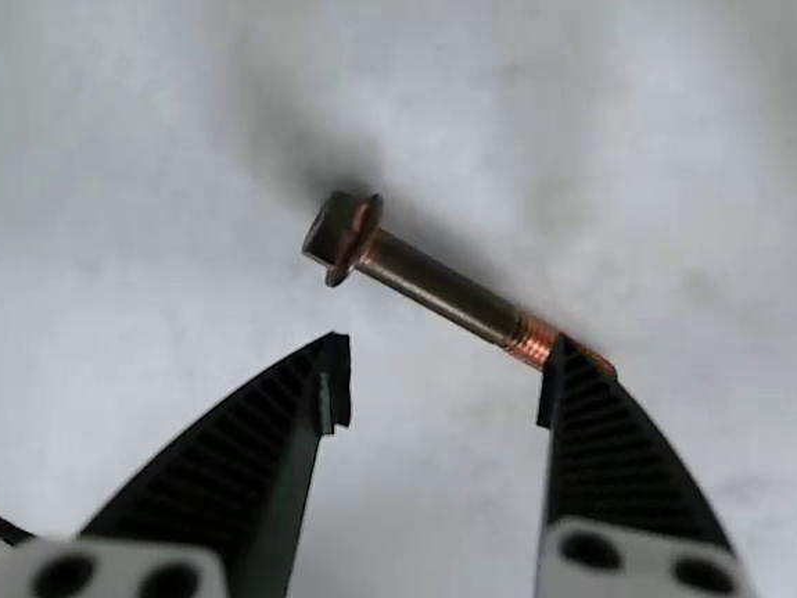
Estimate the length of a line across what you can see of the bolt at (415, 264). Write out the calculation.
Actual size ≈ 5.0 cm
Edges: (312, 223), (519, 306)
Size in pixels = √((519 - 312)² + (306 - 223)²) = 223 px
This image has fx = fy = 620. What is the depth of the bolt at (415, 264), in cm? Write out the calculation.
Depth = focal length · actual size / size in pixels = 620 · 5.0 / 223 = 13.9 cm
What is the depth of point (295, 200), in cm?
14.1
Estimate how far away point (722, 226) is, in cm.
13.1
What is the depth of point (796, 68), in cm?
11.6
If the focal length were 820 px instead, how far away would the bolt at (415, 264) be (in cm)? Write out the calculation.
Depth = focal length · actual size / size in pixels = 820 · 5.0 / 223 = 18.4 cm
